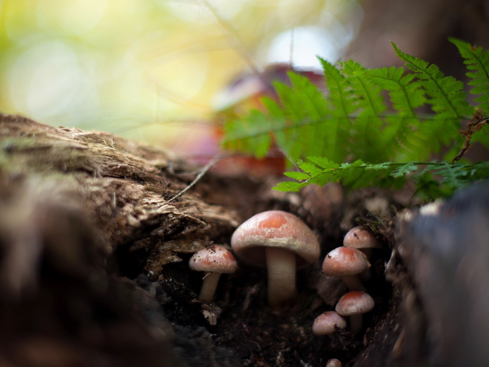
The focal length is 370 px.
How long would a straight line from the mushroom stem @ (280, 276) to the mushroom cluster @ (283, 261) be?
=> 0.009 m
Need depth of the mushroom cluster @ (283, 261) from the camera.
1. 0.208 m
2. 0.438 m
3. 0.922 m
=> 1
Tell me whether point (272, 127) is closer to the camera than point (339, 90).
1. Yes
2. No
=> 2
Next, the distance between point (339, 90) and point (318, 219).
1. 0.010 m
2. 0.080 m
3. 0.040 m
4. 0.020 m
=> 2
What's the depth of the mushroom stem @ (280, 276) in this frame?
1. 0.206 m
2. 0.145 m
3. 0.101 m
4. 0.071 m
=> 1
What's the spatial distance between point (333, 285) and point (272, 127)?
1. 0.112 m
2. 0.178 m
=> 1
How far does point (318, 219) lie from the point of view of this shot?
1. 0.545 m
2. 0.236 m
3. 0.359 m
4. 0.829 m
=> 2
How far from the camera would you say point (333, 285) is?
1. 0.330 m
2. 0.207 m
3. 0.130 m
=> 2
